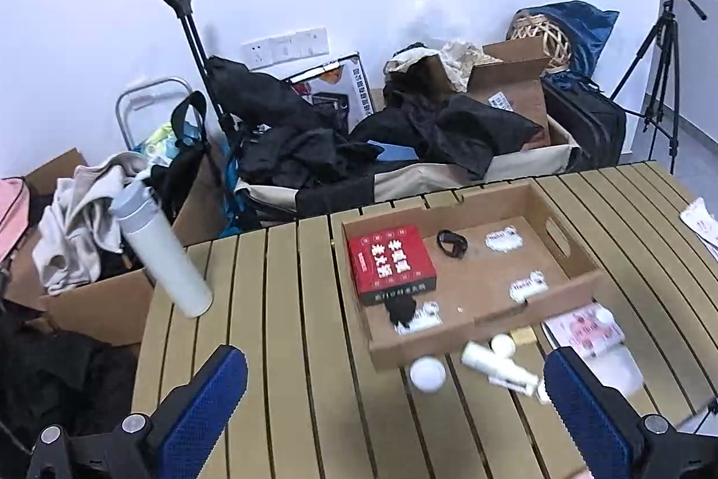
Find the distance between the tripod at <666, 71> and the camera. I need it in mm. It's roughly 856 millimetres from the lens.
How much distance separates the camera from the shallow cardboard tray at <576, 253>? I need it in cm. Around 44.3 centimetres.
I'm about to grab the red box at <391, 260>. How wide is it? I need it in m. Approximately 0.107 metres.
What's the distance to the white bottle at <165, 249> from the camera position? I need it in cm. Estimated at 39.6 centimetres.
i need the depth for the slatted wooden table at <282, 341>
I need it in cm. The depth is 44.7 centimetres.
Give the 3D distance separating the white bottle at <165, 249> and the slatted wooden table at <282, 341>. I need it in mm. Roughly 202 millimetres in a straight line.
